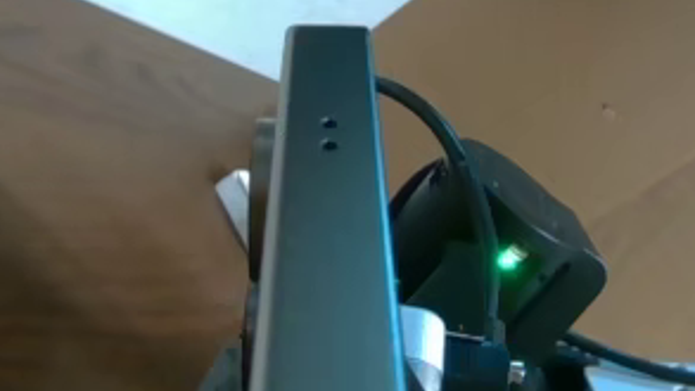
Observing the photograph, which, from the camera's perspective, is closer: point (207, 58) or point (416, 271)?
point (416, 271)

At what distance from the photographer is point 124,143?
660mm

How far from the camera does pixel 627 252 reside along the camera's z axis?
1.029 metres

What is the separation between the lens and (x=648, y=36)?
1030 mm

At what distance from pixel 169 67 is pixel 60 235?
37.4 centimetres

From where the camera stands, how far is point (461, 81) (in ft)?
3.668

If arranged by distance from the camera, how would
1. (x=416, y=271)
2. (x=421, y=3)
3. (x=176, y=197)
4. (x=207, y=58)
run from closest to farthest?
(x=416, y=271), (x=176, y=197), (x=207, y=58), (x=421, y=3)

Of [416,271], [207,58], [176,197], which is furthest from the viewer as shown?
[207,58]

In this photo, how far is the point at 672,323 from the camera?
1004 mm

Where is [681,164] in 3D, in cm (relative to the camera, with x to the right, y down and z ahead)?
(43.5, -4.2, 101.1)

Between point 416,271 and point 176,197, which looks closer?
point 416,271

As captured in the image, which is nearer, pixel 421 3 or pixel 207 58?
pixel 207 58

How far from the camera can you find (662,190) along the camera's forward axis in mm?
1017

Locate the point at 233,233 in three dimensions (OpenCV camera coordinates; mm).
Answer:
(-111, 35, 753)

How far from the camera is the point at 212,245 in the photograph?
0.699 meters

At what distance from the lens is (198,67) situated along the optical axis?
3.032 feet

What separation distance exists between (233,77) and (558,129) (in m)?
0.451

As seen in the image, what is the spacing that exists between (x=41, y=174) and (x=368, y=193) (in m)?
0.489

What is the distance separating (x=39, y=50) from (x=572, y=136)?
2.347 feet

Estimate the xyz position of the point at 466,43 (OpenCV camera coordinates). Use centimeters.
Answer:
(17.3, -22.4, 112.0)

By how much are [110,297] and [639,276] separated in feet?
2.403

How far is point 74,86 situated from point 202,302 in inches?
8.24

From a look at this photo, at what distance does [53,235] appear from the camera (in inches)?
19.92
